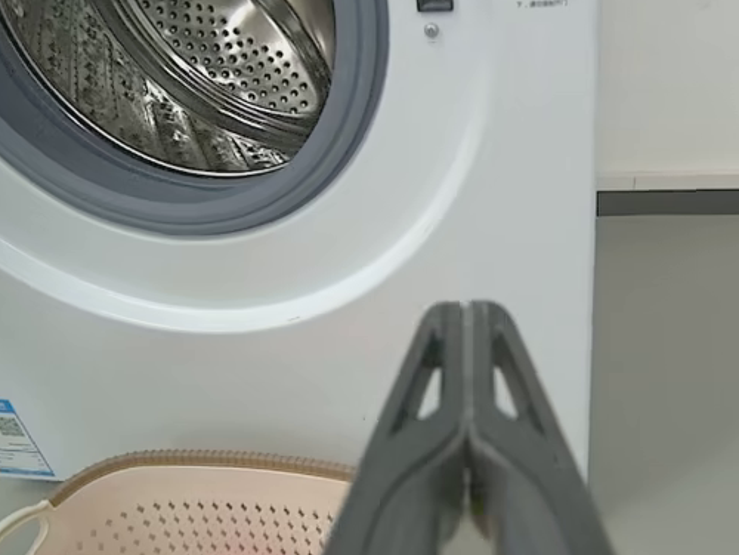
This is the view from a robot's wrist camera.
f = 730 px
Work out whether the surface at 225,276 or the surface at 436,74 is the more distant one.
The surface at 225,276
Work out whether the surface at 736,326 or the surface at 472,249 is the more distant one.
The surface at 736,326
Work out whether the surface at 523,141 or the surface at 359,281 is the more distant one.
The surface at 359,281
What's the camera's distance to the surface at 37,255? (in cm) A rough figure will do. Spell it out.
Sixty-four centimetres
